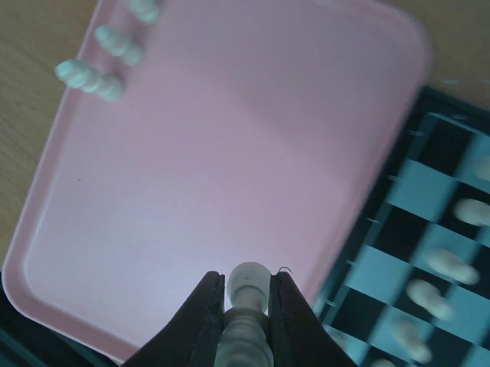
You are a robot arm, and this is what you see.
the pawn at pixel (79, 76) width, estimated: 1.6 cm
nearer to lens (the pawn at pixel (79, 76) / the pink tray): The pawn
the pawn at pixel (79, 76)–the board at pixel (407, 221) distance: 22.4 cm
